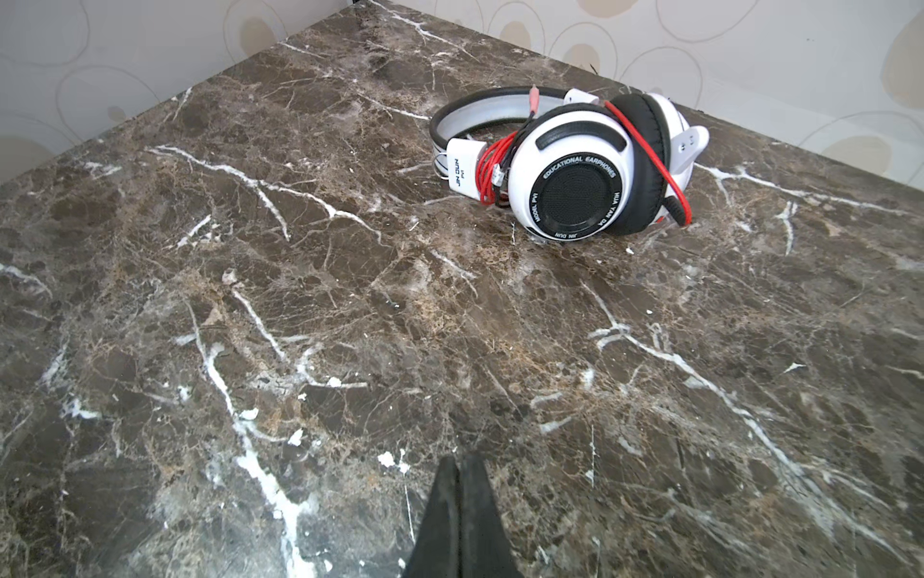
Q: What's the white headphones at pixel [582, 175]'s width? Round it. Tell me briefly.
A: Maybe 20 centimetres.
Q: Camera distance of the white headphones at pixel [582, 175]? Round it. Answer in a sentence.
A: It's roughly 23 centimetres from the lens.
